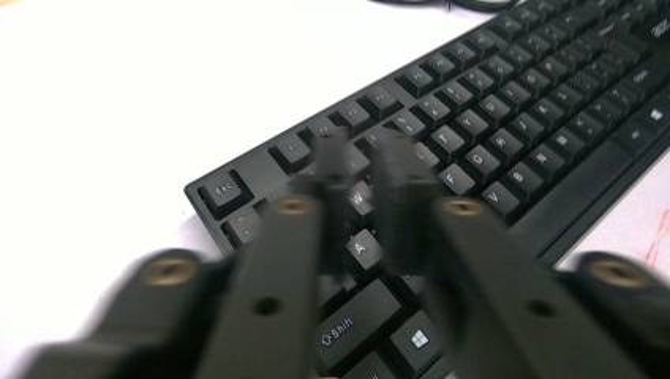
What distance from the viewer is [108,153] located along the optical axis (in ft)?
0.597

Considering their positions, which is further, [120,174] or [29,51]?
[29,51]

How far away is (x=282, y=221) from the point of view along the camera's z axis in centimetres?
7.5

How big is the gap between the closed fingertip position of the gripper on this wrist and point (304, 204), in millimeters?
31

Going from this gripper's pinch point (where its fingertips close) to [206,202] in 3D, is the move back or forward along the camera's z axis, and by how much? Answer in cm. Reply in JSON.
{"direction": "forward", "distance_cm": 4.4}

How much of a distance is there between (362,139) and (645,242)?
15.1 centimetres

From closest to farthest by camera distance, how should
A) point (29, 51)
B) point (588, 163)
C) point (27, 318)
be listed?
1. point (27, 318)
2. point (588, 163)
3. point (29, 51)

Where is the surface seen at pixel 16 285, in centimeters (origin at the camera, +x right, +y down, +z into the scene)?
(-13.7, 4.1, 14.7)

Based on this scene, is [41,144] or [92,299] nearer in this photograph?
[92,299]

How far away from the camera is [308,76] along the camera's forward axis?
0.221 metres

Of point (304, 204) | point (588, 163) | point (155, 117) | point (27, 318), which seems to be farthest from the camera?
point (155, 117)

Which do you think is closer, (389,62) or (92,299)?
(92,299)

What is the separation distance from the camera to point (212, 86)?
211mm

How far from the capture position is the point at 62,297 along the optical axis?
0.476 feet

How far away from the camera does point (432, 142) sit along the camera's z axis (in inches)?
6.82

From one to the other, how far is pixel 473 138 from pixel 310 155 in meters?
0.084

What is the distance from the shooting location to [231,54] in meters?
0.227

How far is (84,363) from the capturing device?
4.4 centimetres

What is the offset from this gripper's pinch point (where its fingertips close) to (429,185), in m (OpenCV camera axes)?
(0.018, 0.004, -0.025)

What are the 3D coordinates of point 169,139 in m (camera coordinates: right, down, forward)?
(-0.091, -0.028, 0.188)

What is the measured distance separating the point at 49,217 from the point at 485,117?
22.5 centimetres

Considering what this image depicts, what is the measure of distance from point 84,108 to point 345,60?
16.1 cm

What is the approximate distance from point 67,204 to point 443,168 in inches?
7.29

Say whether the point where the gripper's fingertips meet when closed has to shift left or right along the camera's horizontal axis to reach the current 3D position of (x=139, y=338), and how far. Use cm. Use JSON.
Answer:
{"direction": "left", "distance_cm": 3.2}

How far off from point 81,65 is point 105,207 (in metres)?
0.112

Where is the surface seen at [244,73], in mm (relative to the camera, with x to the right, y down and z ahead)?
(-58, -74, 218)

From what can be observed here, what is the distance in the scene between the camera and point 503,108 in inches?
7.27
